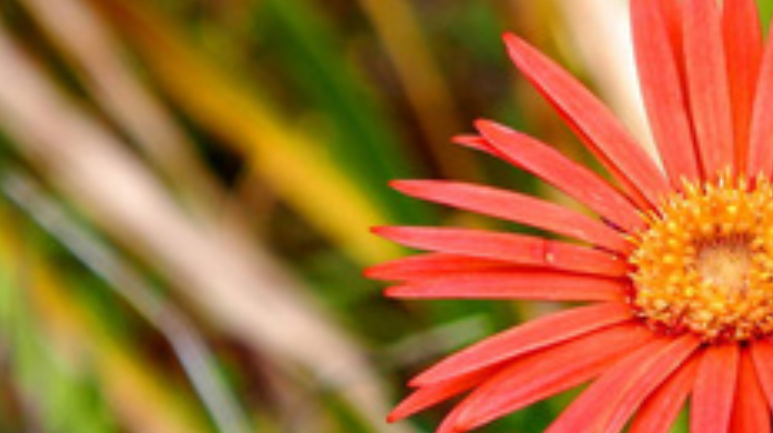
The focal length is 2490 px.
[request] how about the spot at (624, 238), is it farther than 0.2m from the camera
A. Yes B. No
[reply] A. Yes
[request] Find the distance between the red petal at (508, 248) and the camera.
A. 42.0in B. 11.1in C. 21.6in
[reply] B. 11.1in
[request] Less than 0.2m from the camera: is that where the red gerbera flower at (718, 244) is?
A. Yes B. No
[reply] B. No
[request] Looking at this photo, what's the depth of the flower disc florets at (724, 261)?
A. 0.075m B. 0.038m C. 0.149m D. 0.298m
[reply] D. 0.298m
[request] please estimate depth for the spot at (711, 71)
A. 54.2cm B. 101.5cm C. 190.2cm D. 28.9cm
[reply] D. 28.9cm
